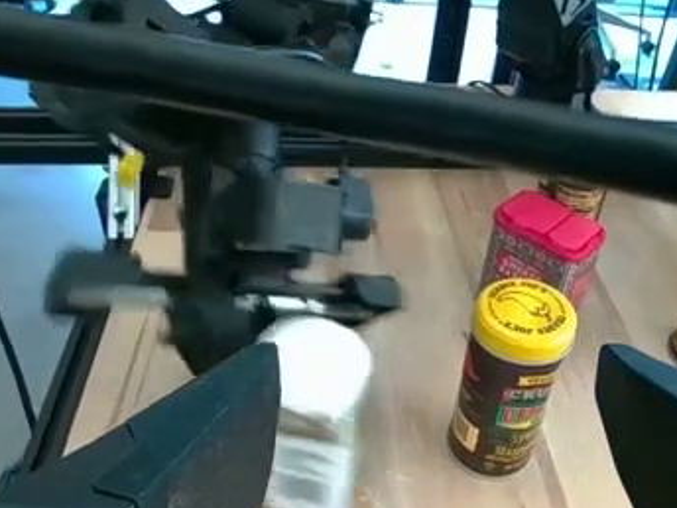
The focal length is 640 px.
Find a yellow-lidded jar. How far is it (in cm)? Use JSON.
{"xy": [524, 325], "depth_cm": 29.8}
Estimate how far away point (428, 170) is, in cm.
60.9
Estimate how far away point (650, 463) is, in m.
0.088
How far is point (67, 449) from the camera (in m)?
0.356
